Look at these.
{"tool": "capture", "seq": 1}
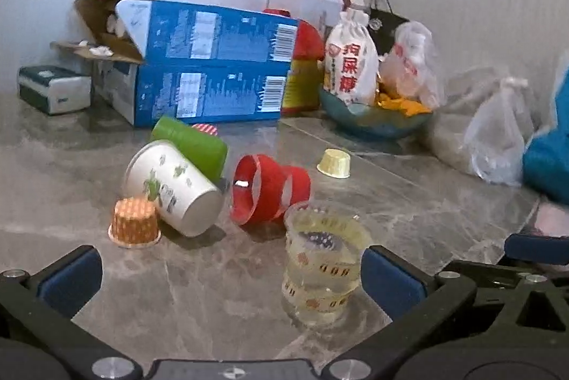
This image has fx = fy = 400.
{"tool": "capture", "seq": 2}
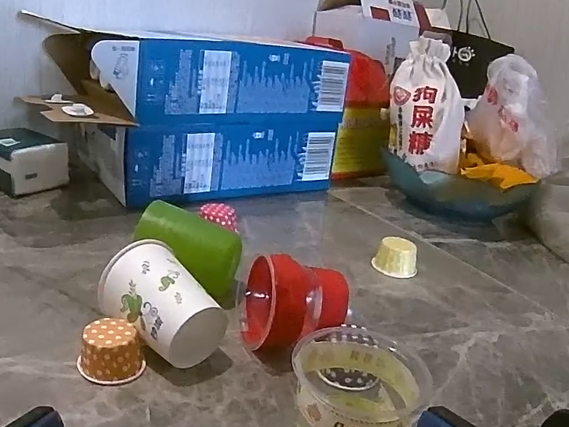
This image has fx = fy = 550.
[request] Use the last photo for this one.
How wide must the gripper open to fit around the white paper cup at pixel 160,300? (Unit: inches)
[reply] 2.2 inches
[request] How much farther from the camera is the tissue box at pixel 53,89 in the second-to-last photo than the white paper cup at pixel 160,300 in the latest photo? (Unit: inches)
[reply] 10.2 inches
